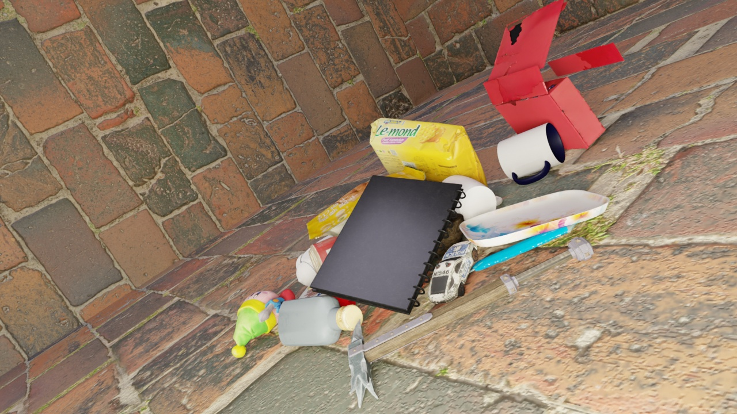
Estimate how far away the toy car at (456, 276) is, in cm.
72.3
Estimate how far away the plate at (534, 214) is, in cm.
73.6
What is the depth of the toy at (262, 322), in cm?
95.0
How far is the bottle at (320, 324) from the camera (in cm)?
78.2
